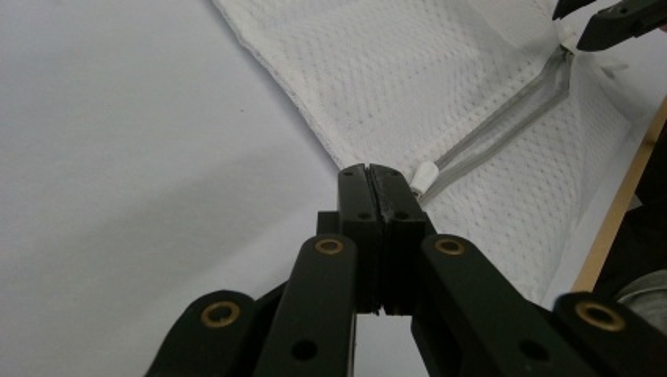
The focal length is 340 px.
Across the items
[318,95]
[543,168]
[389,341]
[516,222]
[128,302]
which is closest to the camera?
[128,302]

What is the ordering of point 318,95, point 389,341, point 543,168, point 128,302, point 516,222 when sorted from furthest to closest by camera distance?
1. point 543,168
2. point 516,222
3. point 318,95
4. point 389,341
5. point 128,302

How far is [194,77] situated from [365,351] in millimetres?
137

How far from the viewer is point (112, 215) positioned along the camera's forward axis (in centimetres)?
11.9

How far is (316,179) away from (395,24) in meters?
0.12

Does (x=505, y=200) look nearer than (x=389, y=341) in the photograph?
No

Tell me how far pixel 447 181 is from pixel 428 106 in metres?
0.05

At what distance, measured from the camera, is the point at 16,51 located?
0.12 meters

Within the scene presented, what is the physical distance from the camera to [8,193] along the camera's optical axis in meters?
0.11

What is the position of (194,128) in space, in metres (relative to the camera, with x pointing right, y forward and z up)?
(-0.058, 0.141, 0.025)

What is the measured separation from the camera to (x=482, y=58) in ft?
0.76

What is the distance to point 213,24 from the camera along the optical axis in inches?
6.30

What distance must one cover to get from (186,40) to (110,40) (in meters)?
0.03

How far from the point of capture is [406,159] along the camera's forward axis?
0.18 meters

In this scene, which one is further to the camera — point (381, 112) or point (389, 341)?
point (381, 112)

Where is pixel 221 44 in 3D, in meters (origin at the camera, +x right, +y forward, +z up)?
(-0.053, 0.158, 0.067)

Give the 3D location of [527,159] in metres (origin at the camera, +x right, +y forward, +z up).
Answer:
(0.125, 0.218, 0.019)

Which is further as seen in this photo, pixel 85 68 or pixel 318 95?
pixel 318 95

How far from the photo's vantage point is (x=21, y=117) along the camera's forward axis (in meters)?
0.12

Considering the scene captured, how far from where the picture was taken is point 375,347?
0.14m

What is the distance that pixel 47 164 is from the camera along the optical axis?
117 millimetres

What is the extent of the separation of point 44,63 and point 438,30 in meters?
0.21

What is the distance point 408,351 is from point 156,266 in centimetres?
10.7
